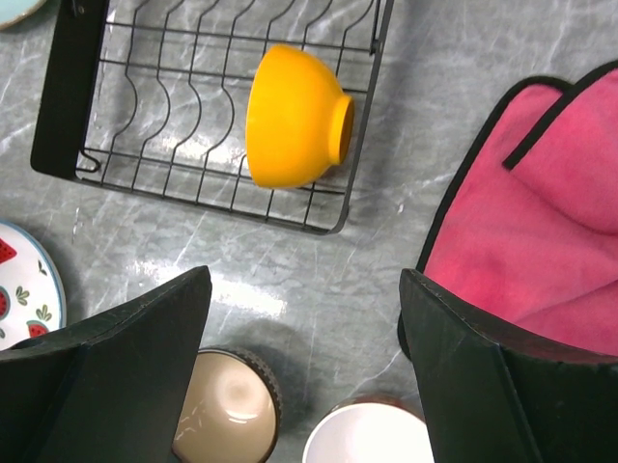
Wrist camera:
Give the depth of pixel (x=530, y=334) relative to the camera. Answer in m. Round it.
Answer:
0.08
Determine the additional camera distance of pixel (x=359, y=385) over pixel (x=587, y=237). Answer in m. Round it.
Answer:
0.06
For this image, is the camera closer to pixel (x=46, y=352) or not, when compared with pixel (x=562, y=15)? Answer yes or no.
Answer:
yes
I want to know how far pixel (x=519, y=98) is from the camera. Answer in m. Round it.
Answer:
0.32
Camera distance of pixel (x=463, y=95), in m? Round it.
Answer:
0.33
